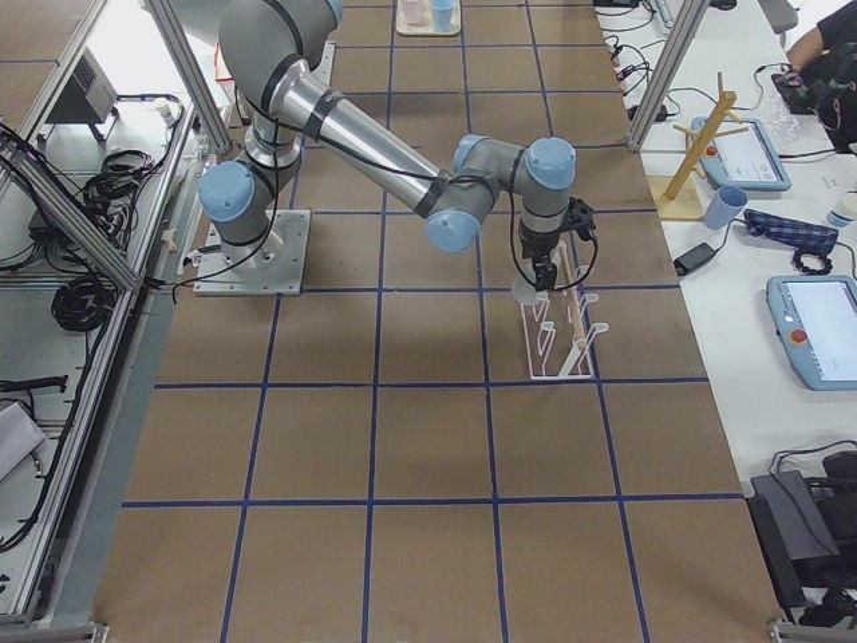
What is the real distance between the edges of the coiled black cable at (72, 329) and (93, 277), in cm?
21.2
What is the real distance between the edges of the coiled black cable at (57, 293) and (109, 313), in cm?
23.9
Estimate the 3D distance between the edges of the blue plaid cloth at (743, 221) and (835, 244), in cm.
23.9
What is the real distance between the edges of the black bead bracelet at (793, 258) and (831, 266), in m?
0.097
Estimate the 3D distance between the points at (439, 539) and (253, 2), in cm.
91.5
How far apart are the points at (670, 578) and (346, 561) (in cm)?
57.7
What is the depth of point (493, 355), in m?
1.091
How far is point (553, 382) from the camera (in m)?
1.060
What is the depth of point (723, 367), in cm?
115.7
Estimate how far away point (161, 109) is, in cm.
242.3
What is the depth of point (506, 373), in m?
1.070
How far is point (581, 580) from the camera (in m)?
0.874
